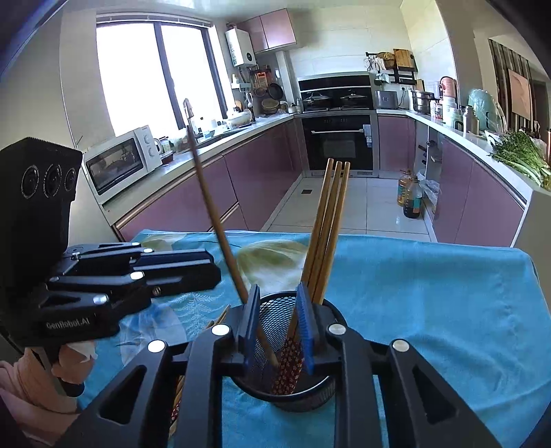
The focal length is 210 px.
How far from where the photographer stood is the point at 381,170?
2064mm

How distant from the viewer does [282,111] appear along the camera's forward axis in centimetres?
230.8

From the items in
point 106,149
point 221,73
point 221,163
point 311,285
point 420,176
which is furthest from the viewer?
point 221,73

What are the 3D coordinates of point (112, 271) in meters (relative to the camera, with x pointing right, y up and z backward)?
(-0.123, -0.024, -0.123)

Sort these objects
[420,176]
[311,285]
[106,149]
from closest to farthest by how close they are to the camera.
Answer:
[311,285] < [106,149] < [420,176]

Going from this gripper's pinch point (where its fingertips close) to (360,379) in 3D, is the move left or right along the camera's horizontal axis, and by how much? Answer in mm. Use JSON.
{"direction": "right", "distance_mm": 25}

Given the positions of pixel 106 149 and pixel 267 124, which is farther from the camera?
pixel 267 124

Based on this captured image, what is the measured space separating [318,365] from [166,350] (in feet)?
0.18

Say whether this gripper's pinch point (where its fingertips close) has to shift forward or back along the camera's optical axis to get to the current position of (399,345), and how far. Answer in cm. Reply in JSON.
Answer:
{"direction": "back", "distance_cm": 6.6}

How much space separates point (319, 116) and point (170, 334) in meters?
2.32

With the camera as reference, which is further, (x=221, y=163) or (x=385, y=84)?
(x=385, y=84)

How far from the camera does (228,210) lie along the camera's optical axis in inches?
47.10

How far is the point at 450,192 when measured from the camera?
85.2 centimetres

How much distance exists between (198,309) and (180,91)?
6.567 ft

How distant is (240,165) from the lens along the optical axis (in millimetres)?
1275

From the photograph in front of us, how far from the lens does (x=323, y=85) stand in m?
2.00

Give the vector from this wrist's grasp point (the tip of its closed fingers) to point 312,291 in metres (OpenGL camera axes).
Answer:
(0.024, 0.000, -0.015)

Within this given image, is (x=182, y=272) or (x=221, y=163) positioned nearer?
(x=182, y=272)

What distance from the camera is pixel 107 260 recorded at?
11.9 cm

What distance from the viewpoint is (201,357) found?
0.06m

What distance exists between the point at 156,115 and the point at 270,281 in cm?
171.0

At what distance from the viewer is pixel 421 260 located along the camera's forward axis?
25.2cm

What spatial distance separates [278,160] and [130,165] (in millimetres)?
1310

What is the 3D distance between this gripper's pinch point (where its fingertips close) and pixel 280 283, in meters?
0.17

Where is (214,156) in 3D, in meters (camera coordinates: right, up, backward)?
(-0.332, 0.437, -1.037)

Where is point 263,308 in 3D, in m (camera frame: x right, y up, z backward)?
(-0.010, -0.056, -0.164)

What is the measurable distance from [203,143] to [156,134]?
408 mm
